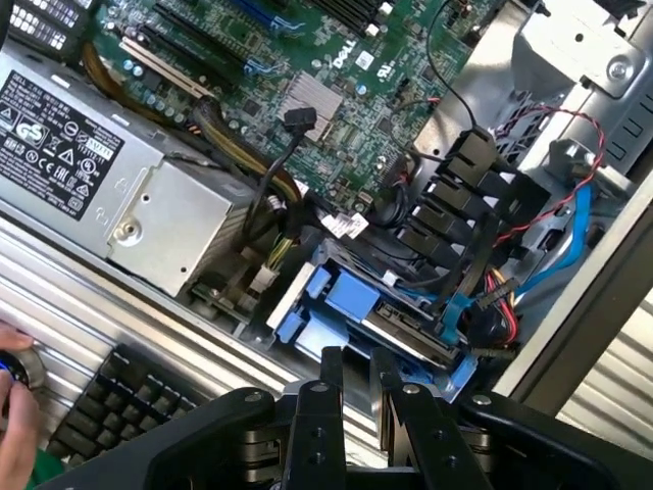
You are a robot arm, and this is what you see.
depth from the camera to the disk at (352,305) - 237 mm
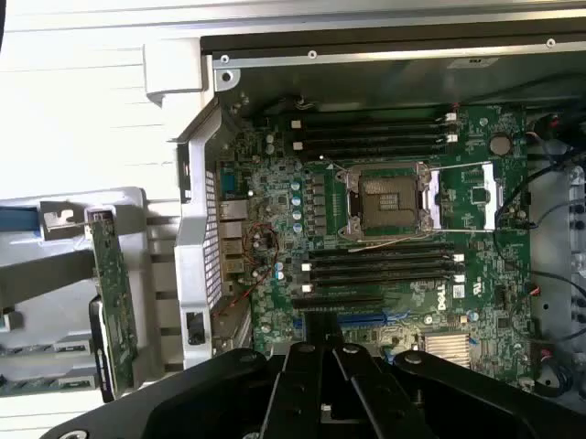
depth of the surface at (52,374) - 367 mm
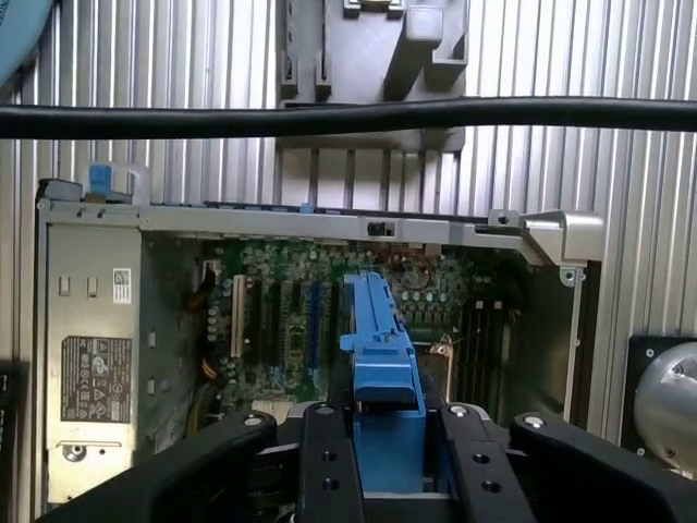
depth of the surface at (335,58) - 456 mm
